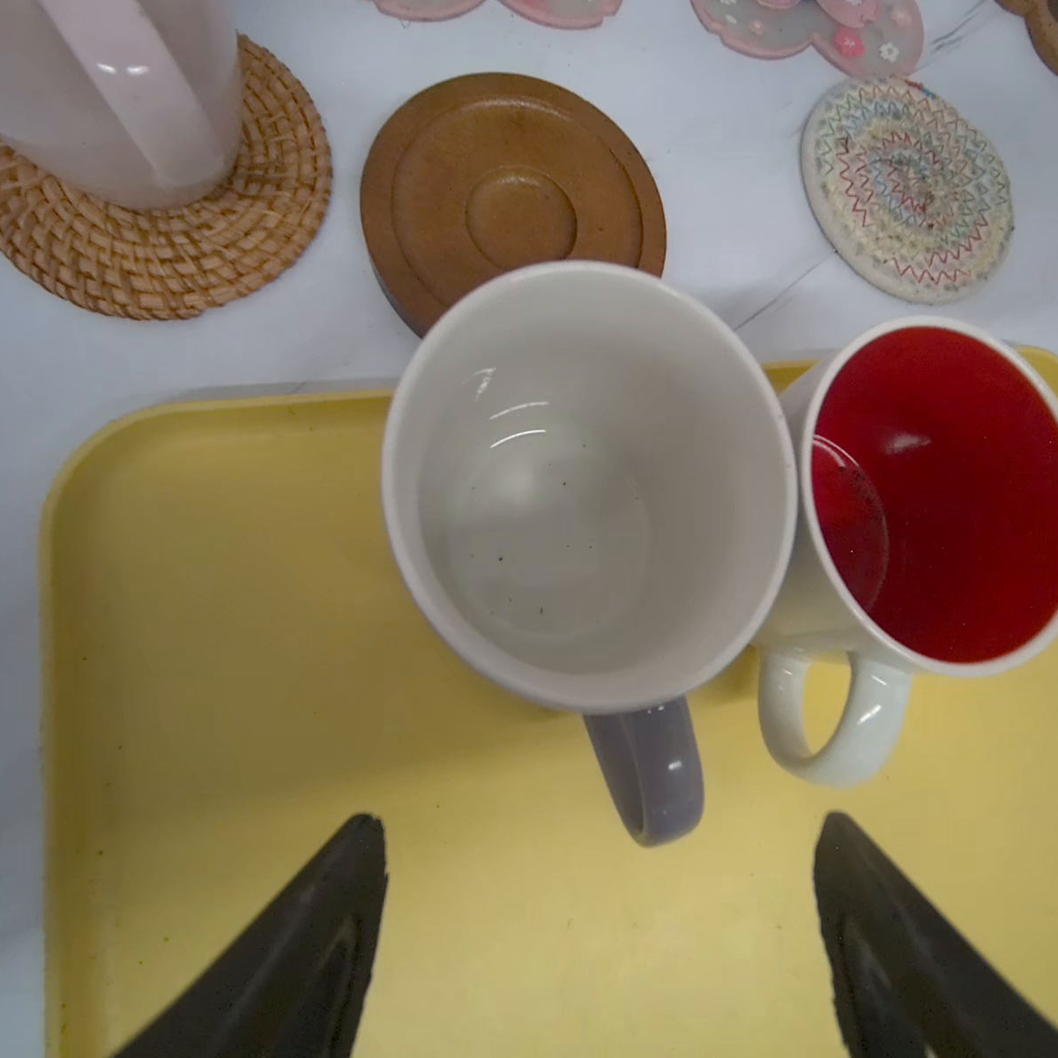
how far the yellow tray at column 204, row 641 from the lilac mug at column 586, row 485
A: 18.2 cm
B: 12.3 cm
B

how wide the lilac mug at column 586, row 485 is?
A: 4.8 cm
B: 8.6 cm
B

Estimate how far from the lens the yellow tray at column 204, row 641 is.
A: 35.3 cm
B: 71.2 cm
C: 17.5 cm
C

